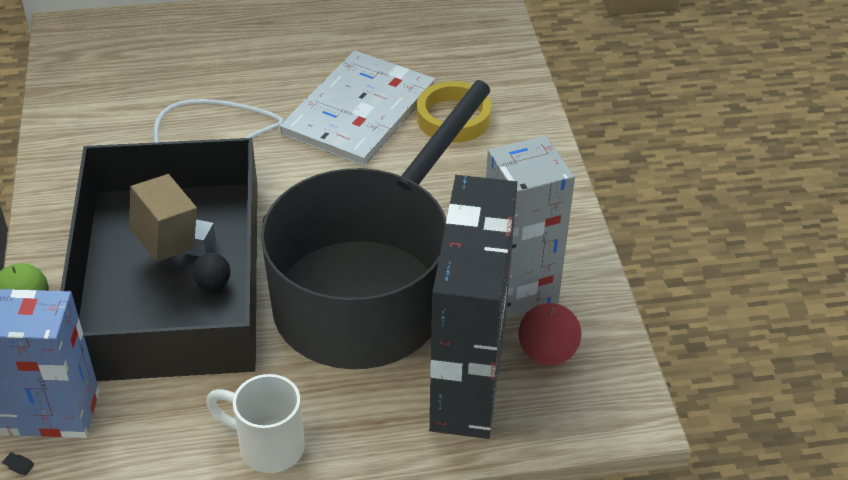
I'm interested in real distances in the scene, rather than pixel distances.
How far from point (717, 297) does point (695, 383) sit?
8.99 inches

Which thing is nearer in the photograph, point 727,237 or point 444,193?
point 444,193

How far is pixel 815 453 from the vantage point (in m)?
2.175

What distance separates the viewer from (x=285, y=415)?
127.0cm

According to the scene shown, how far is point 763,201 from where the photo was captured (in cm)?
263.1

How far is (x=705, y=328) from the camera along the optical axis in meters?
2.377

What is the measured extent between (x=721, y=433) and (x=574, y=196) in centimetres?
85.4

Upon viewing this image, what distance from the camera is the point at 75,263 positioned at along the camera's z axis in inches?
54.09

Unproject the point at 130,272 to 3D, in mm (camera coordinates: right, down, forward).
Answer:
(-339, 38, 1427)

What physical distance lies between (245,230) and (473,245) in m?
0.405

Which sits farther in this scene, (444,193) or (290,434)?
(444,193)

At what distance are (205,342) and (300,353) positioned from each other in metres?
0.111

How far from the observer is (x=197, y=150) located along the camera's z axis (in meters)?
1.489

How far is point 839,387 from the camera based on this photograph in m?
2.279

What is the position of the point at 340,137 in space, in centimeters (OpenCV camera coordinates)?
(-10.7, -13.1, 158.2)

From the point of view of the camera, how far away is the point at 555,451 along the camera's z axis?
49.66 inches

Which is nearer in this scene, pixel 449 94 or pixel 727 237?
pixel 449 94

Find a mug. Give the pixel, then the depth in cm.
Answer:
(264, 408), 126.4 cm
